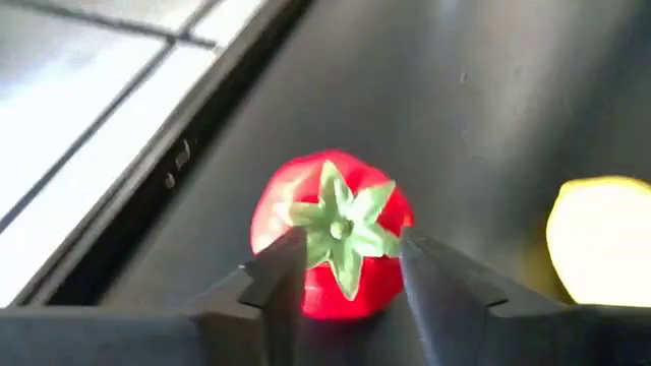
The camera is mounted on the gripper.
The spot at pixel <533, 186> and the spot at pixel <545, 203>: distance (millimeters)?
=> Approx. 11 millimeters
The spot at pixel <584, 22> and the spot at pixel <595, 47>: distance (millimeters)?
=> Approx. 27 millimeters
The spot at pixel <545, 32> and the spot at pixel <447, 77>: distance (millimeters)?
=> Approx. 85 millimeters
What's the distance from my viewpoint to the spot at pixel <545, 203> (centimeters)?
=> Approx. 17.2 centimeters
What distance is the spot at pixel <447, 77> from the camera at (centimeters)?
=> Approx. 22.5 centimeters
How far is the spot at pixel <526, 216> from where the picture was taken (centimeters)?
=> Approx. 17.0 centimeters
